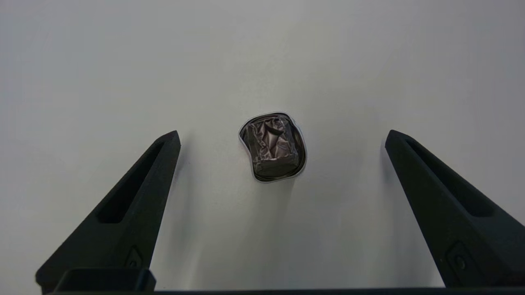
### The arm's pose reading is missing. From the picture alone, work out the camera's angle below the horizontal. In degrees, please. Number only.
81

